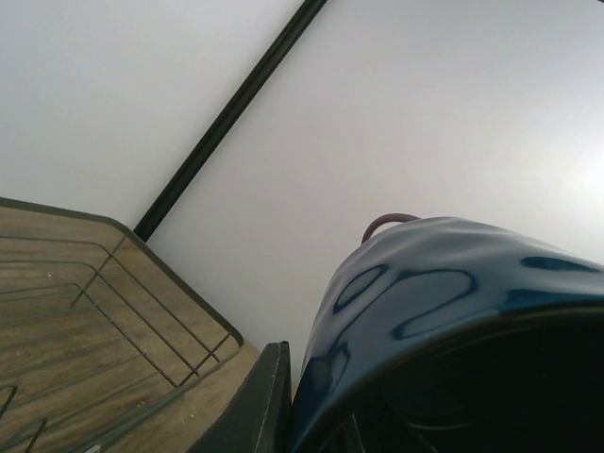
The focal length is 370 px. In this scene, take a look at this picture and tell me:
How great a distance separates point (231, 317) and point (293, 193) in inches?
11.80

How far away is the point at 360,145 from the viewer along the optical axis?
0.785 m

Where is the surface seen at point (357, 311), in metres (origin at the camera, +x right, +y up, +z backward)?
(0.011, -0.018, -0.079)

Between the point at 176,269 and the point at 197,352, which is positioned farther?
the point at 176,269

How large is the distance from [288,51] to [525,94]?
51.0cm

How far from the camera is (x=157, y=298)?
62.7 centimetres

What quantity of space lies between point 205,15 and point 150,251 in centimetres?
47.2

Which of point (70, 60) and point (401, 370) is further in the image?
point (70, 60)

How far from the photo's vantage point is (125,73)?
0.580 m

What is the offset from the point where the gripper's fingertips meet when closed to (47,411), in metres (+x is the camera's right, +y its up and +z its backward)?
(-0.232, -0.128, -0.232)

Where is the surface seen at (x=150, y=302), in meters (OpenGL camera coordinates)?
(-0.256, -0.120, -0.606)

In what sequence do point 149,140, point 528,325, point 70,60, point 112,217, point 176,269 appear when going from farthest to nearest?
point 176,269 → point 112,217 → point 149,140 → point 70,60 → point 528,325

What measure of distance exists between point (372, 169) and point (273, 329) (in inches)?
15.58

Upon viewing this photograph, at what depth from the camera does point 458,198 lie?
28.72 inches

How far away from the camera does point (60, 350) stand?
0.396 metres

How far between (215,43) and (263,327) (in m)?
0.572

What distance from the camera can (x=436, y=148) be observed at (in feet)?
2.458

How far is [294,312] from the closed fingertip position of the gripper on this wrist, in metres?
0.693

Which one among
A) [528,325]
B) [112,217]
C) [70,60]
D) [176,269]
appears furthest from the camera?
[176,269]

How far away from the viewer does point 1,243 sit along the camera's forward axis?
48.0 centimetres

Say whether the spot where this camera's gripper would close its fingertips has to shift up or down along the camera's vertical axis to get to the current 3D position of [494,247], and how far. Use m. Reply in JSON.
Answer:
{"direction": "up", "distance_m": 0.031}

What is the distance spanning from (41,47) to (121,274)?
1.133 feet

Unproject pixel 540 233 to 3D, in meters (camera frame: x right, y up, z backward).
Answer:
(0.441, -0.007, -0.689)

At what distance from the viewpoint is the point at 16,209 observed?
1.887 feet

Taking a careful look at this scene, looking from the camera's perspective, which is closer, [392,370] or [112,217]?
[392,370]

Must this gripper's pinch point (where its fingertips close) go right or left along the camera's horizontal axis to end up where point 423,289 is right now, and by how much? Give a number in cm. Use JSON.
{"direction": "right", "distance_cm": 2.2}

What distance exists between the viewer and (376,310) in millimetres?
74
